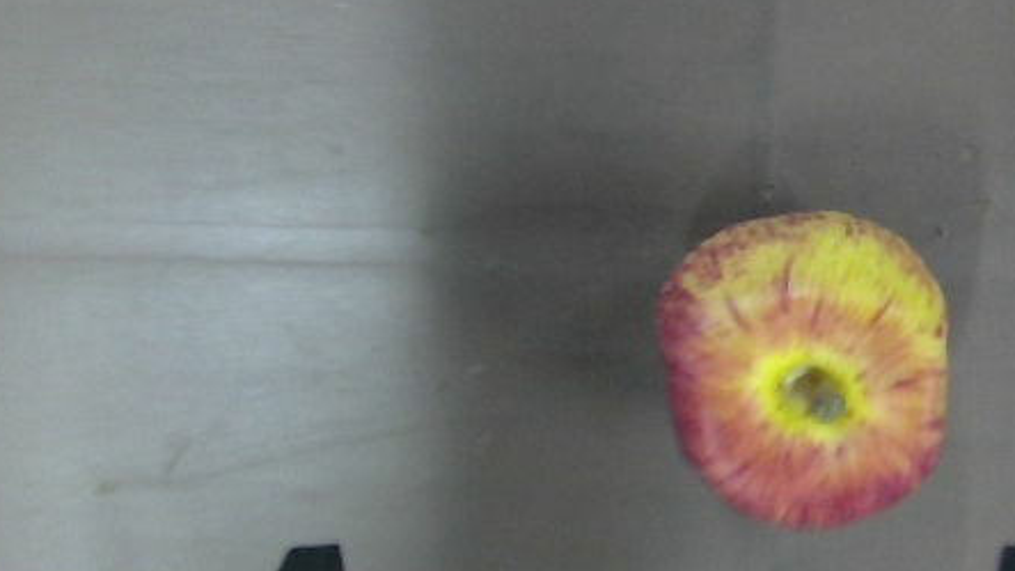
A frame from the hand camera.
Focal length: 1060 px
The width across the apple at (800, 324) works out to 68mm.
